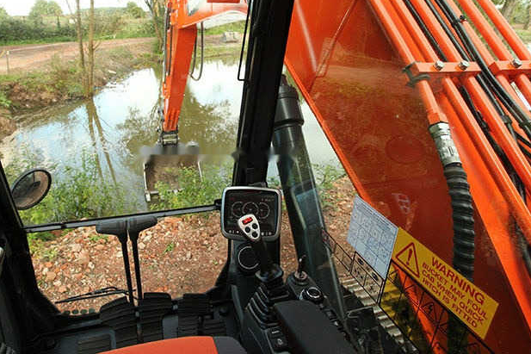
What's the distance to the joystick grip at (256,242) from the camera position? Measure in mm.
~1002 mm.
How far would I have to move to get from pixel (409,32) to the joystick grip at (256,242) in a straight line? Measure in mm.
~588 mm.
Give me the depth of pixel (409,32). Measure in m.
~0.832 m.
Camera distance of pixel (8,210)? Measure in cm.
~107.8 cm.
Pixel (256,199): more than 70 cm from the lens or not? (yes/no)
Yes.
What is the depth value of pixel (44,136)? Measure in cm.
~120.5 cm.
